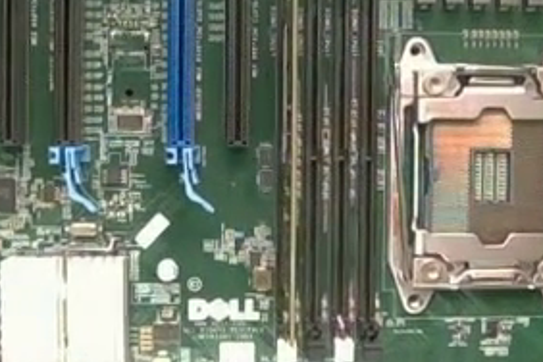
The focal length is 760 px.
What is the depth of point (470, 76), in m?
0.285
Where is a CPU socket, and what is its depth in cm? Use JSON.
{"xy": [490, 141], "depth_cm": 28.4}
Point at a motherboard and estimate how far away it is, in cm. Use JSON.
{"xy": [307, 101], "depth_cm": 28.0}
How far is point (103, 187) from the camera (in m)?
0.280
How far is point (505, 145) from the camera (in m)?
0.285
